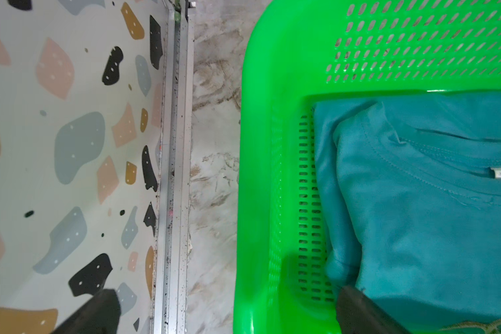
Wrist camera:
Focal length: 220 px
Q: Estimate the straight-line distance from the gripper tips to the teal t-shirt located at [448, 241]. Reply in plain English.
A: About 17.6 centimeters straight-line.
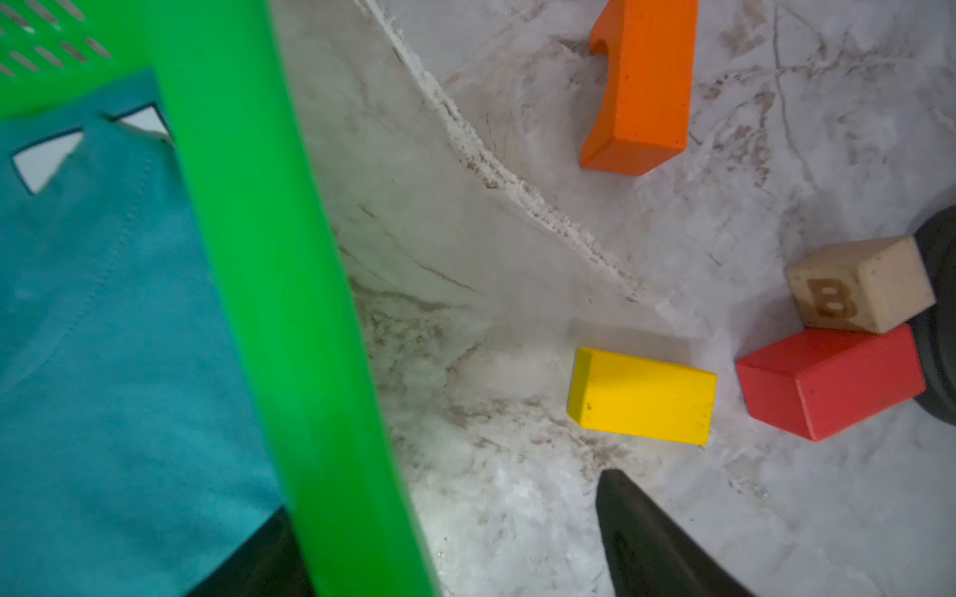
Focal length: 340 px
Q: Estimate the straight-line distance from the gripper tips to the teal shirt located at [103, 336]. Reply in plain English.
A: About 13.4 centimeters straight-line.
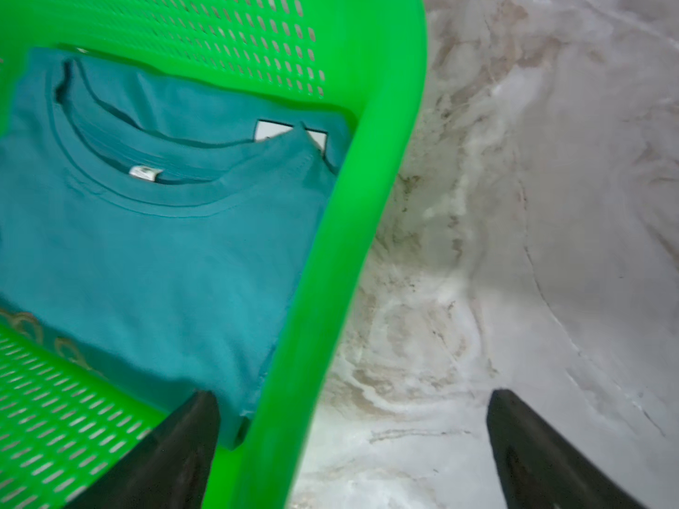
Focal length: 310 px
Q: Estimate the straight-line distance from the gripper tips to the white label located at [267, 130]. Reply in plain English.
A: About 15.4 centimeters straight-line.
